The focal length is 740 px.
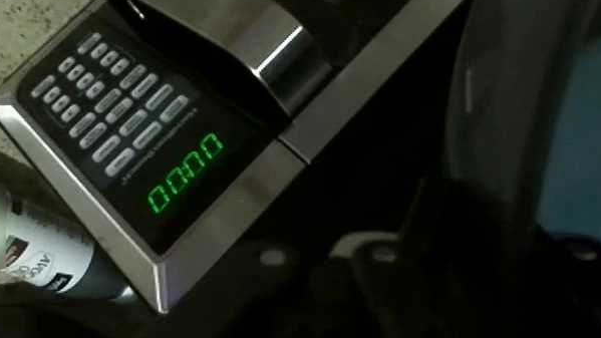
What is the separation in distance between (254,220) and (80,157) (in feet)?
0.40

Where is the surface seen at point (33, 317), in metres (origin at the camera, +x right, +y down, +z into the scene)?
(-0.202, 0.112, 0.569)

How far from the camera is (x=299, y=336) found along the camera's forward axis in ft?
0.36

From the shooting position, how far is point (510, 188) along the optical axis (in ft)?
0.40

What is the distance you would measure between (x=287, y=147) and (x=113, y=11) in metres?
0.20

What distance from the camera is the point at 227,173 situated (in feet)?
1.10

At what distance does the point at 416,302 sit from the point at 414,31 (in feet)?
0.84

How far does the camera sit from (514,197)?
122mm

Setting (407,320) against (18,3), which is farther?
(18,3)

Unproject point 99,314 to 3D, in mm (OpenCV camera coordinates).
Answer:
(-164, 120, 614)

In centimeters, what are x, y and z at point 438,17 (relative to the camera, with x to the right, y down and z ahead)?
(6.6, -7.2, 34.4)

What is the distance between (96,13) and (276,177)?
0.22 metres

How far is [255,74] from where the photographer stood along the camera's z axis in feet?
1.06

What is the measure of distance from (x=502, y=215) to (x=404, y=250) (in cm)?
1.8

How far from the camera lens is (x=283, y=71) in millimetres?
327

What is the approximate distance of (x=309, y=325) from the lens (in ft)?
0.36

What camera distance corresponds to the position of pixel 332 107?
33.3 cm

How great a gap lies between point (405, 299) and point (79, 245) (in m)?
0.47

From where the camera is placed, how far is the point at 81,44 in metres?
0.46
